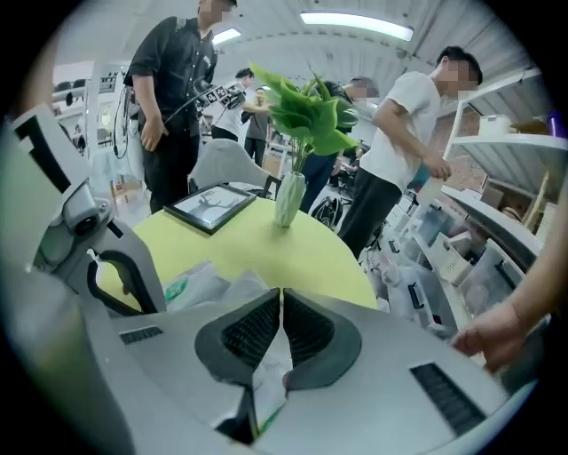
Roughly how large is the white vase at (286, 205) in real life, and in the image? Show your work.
Actual span ≈ 12.2 cm
Opposite edges: (280, 225), (297, 173)
Apparent span = sqrt((297 - 280)^2 + (225 - 173)^2) = 55 px
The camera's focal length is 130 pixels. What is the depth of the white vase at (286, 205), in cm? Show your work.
Depth = focal length * actual span / apparent span = 130 * 12.2 / 55 = 28.8 cm
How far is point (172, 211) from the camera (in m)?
0.25
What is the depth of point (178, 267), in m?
0.17
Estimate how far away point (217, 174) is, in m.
0.74
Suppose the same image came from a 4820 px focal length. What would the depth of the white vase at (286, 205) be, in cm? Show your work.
Depth = focal length * actual span / apparent span = 4820 * 12.2 / 55 = 1069.2 cm
